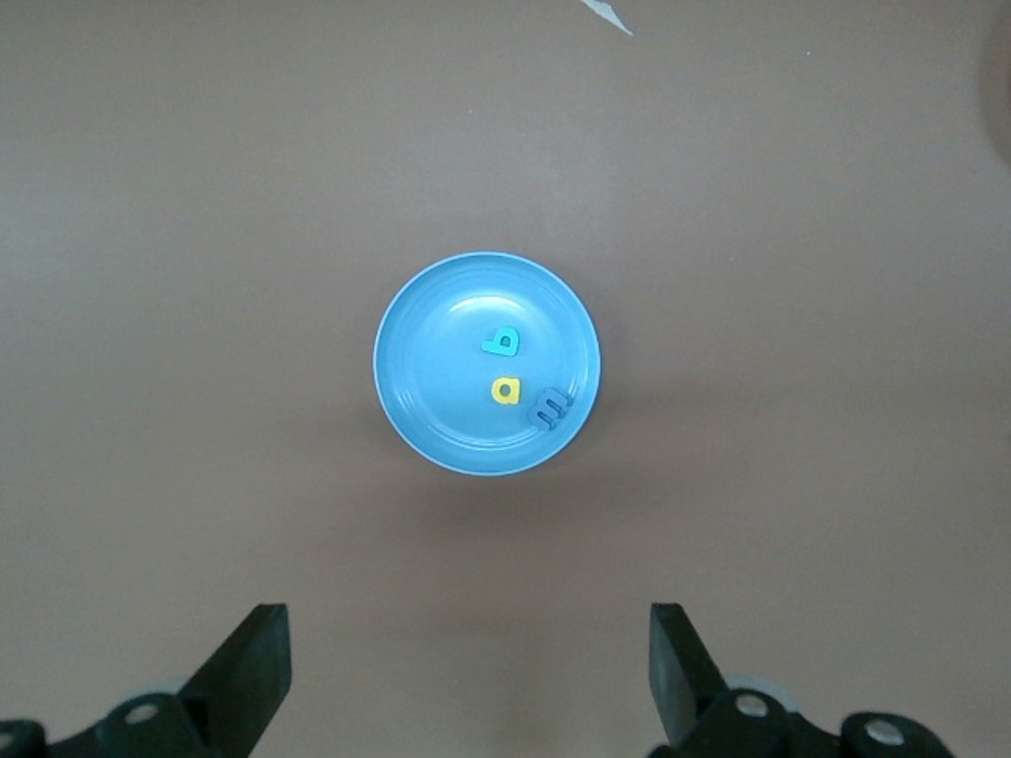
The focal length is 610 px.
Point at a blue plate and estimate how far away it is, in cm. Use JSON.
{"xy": [485, 362], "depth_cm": 55.2}
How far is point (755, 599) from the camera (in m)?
0.590
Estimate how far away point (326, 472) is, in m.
0.579
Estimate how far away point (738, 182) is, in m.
0.523
